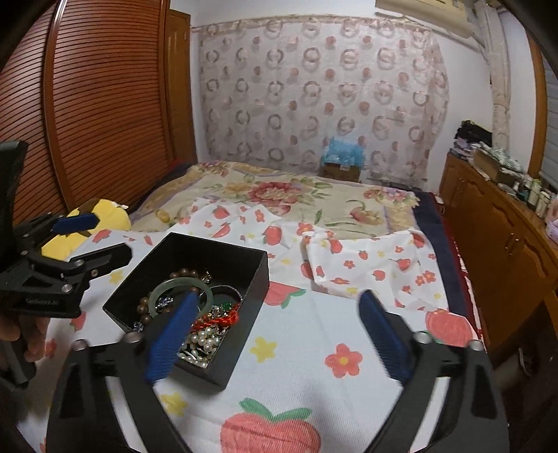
<question>what depth is point (369, 313) at
No need to be exact.</question>
<answer>4 inches</answer>
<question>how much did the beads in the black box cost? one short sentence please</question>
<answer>i can't tell what the beads cost from a photo.</answer>
<question>How much distance separates the camera from the white strawberry-print sheet @ (349, 335)? No need to be exact.</question>
<answer>8 inches</answer>
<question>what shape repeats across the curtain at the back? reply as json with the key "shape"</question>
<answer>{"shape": "circles"}</answer>
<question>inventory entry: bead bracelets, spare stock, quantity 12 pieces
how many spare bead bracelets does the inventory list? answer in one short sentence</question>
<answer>the inventory lists 12 pieces.</answer>
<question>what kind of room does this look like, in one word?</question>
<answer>bedroom</answer>
